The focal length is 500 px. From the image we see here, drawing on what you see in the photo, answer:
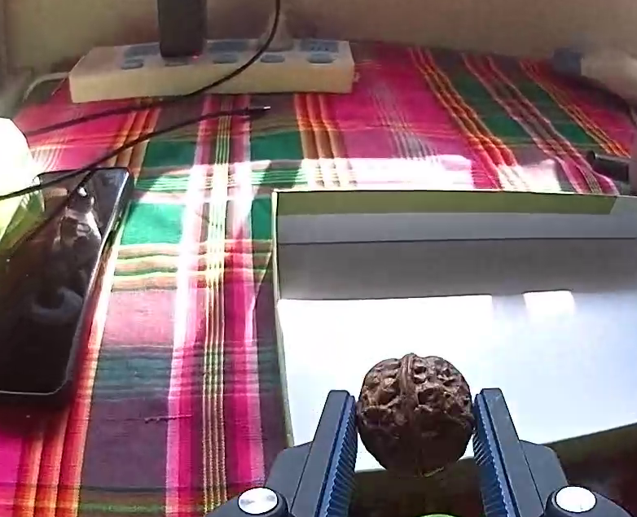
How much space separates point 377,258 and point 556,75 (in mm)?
412

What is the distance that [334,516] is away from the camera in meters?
0.081

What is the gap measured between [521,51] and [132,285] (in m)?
0.515

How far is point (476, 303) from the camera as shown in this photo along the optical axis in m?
0.241

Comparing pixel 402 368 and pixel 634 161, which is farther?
pixel 634 161

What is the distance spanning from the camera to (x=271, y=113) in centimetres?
38.1

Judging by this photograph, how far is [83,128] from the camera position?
365 mm

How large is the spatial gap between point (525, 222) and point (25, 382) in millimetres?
272

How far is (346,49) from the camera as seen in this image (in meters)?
0.433

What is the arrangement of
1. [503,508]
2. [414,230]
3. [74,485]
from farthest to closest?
[414,230]
[74,485]
[503,508]

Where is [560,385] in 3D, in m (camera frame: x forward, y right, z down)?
(0.205, 0.109, 0.059)

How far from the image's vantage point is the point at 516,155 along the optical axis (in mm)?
356

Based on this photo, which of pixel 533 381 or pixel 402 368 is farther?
pixel 533 381

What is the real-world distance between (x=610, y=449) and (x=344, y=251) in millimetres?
163

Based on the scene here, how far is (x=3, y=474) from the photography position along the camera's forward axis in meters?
0.166

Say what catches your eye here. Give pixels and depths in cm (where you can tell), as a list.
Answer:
- wrinkled brown walnut [414,412]: 10.8 cm
- plaid tablecloth [6,496]
- black smartphone [38,284]: 23.6 cm
- white power strip [210,70]: 39.7 cm

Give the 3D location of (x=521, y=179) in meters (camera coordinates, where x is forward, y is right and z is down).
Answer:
(0.333, 0.143, -0.058)

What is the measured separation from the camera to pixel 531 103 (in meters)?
0.447
